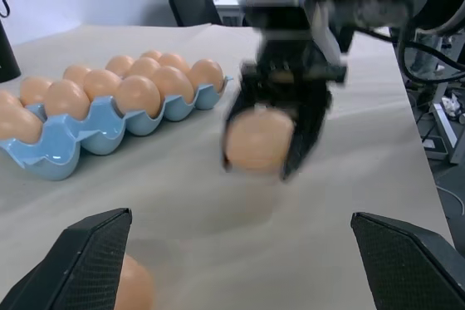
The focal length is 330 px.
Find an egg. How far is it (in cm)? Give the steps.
Position in the image: (258, 133)
Edges: (227, 135), (289, 142)
Apparent span = √((289 − 227)² + (142 − 135)²) = 62 px
True span ≈ 3.8 cm
Distance = focal length × true span / apparent span = 330 × 3.8 / 62 = 20.2 cm
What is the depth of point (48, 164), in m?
0.232
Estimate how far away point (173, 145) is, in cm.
29.6
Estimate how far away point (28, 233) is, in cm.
20.6
